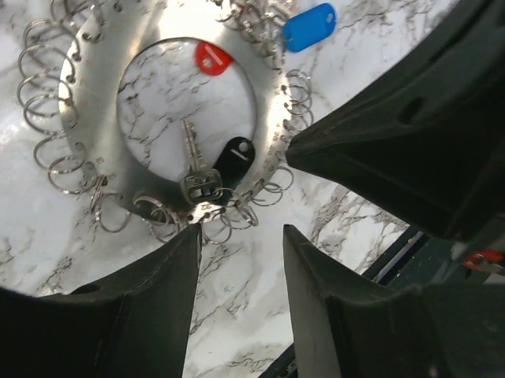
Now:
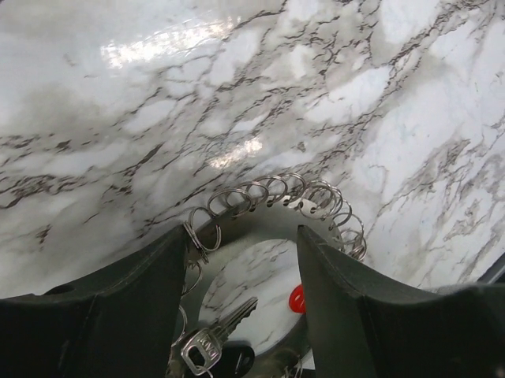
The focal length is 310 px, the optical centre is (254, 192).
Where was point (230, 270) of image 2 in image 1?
[147, 99]
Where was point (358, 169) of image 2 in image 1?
out of view
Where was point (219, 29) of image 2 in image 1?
out of view
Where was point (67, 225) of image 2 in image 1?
out of view
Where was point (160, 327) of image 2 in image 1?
on the gripper
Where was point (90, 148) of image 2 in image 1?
out of view
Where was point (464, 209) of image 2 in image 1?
hidden
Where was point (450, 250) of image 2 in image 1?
hidden
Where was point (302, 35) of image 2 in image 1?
out of view
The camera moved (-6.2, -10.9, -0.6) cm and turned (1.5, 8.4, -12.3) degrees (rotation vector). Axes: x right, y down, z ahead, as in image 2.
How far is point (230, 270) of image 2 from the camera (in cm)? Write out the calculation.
Same point in image 1: (147, 99)
Lens distortion: small
Without the rotation = (147, 99) rotated by (-1.5, -8.4, 12.3) degrees = (118, 76)
Disparity in y = 76 - 270 = -194 px
Pixels from centre = 76 - 192 = -116 px
Depth = (focal length × move down - pixels from centre × move ahead) / disparity = (310 × (-10.9) - (-116) × (-0.6)) / (-194) = (-3379 - 69.6) / (-194) = -3448.6 / (-194) = 17.8 cm
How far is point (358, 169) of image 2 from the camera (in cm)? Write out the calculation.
Same point in image 1: out of view, so can't triangulate
Depth ≈ 21.2 cm
